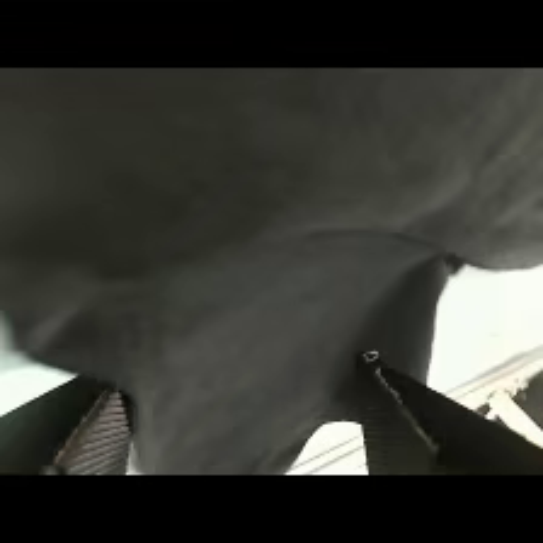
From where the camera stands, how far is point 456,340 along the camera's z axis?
1.160 ft

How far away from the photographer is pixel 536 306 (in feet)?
1.35

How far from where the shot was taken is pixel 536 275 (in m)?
0.36

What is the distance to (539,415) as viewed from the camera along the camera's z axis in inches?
23.06

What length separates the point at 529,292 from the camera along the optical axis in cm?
37.8

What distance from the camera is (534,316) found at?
427mm

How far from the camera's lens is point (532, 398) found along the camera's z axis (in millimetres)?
592
